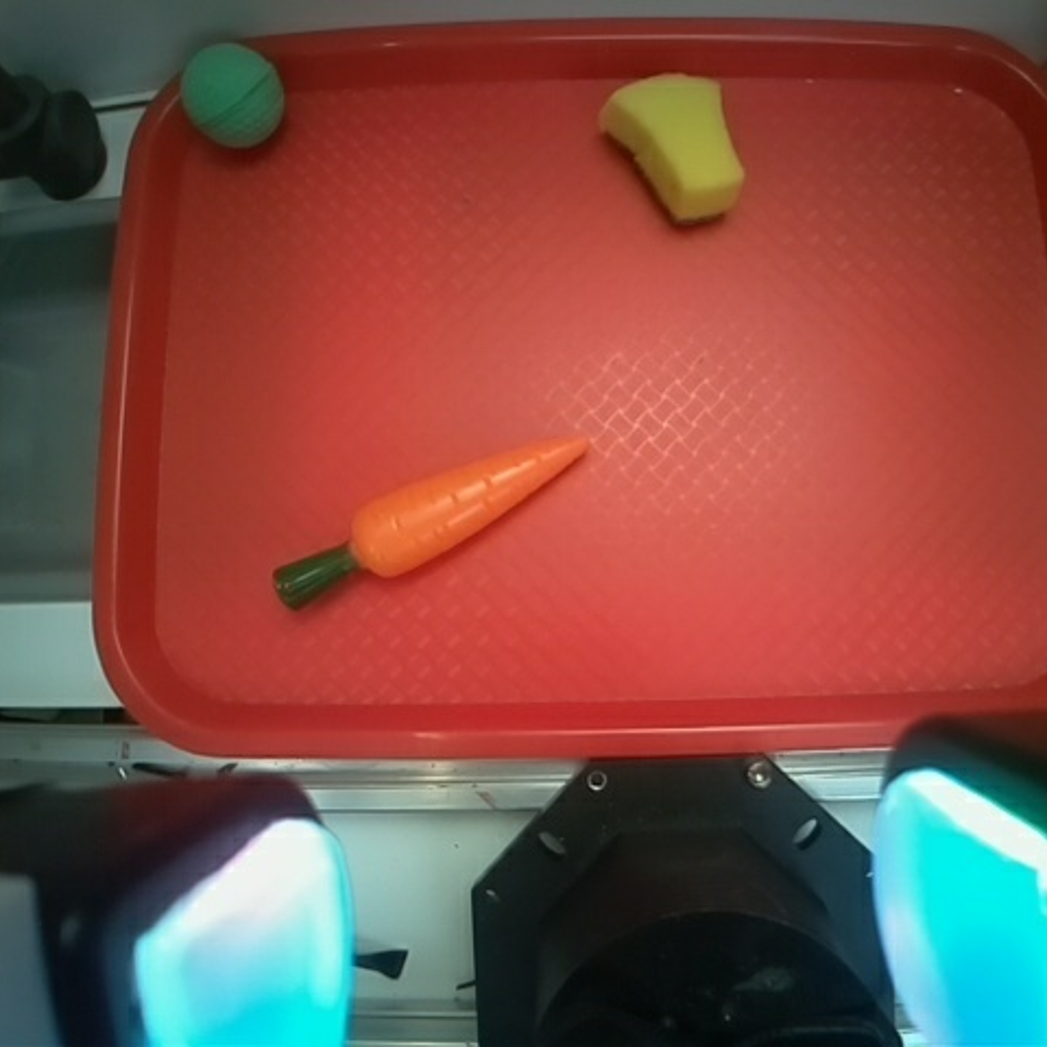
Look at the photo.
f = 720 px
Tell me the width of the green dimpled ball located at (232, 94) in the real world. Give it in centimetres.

4.3 cm

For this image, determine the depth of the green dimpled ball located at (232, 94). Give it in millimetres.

277 mm

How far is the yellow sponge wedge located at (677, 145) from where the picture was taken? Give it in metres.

0.286 m

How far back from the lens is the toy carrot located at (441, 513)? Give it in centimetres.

27.4 cm

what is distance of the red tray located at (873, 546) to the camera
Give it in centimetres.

29.5 cm

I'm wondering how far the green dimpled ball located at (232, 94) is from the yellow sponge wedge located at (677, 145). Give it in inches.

7.2 in

